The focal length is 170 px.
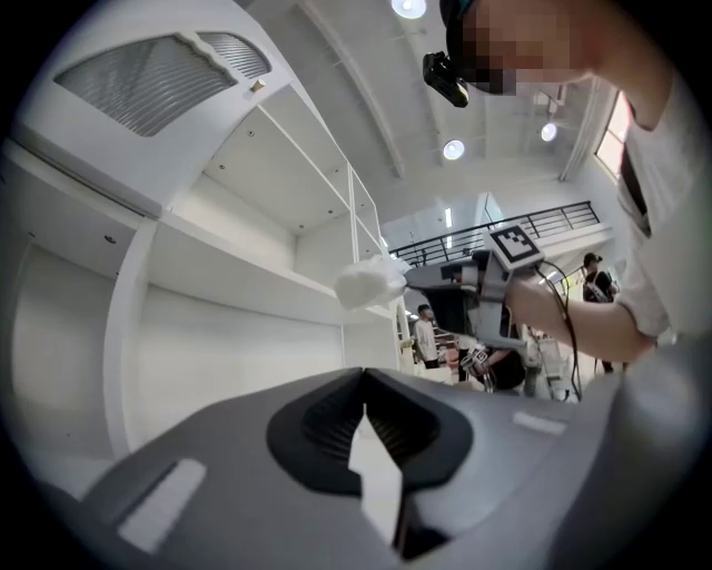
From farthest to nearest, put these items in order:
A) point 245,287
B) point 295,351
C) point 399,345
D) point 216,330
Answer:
1. point 399,345
2. point 295,351
3. point 216,330
4. point 245,287

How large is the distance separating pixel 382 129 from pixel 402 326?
14.387 feet

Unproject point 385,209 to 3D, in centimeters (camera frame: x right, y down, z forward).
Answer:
(88.0, -244.1, 529.9)

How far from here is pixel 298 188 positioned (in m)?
0.42

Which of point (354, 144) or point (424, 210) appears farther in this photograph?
point (424, 210)

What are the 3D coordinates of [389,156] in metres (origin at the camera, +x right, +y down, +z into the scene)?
(0.869, -3.573, 4.040)

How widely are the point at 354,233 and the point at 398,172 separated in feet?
16.45

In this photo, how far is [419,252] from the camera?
5166mm

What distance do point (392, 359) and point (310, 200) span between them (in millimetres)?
635

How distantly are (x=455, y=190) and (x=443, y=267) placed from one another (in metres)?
5.83

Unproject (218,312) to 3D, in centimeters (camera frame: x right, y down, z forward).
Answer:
(-31.6, 6.6, 31.1)

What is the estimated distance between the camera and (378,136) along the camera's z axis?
3495 millimetres

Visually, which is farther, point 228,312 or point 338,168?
point 338,168

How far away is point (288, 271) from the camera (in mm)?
236

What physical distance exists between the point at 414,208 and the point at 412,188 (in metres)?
0.65

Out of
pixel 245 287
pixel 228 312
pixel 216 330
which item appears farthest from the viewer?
pixel 228 312

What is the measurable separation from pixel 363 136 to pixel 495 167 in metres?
3.84

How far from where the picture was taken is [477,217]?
15.279 feet

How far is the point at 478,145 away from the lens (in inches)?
119.02

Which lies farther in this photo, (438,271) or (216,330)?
(216,330)

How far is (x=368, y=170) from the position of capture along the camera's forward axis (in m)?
4.49

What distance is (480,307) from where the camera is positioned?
174 mm

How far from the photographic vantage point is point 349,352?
70.4cm
